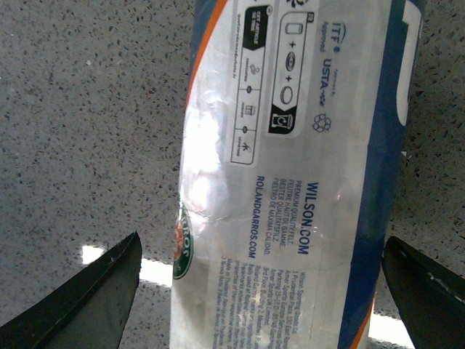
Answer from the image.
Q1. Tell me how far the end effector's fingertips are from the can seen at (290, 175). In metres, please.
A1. About 0.035 metres from the can seen at (290, 175).

